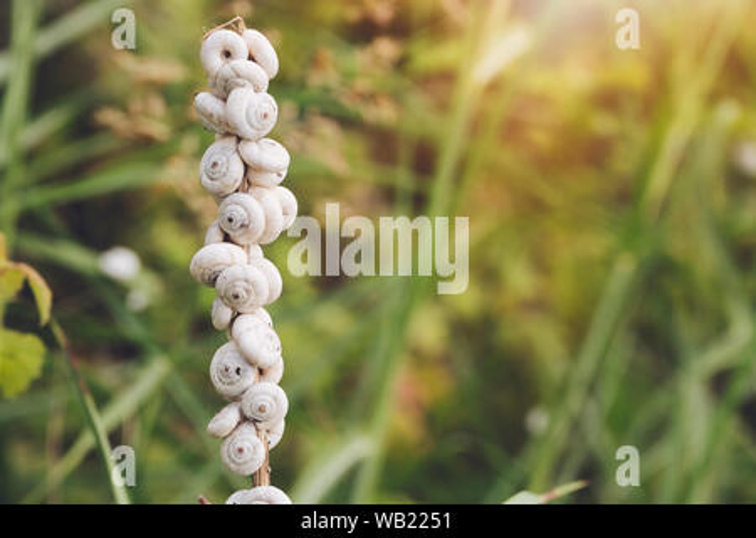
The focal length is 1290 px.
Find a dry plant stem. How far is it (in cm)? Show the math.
Position in the image: (266, 464)
Endpoints: (262, 429), (262, 485)
Span in the image = 485 - 429 = 56 px
True span: about 1.4 cm
Depth = focal length * true span / span in the image = 1290 * 1.4 / 56 = 32.2 cm
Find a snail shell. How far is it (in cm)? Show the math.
Position in the image: (259, 496)
Endpoints: (225, 501), (288, 496)
Span in the image = sqrt((288 - 225)^2 + (501 - 496)^2) = 63 px
True span: about 1.5 cm
Depth = focal length * true span / span in the image = 1290 * 1.5 / 63 = 30.7 cm
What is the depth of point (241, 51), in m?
0.32
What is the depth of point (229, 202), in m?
0.31
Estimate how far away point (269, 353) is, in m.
0.31
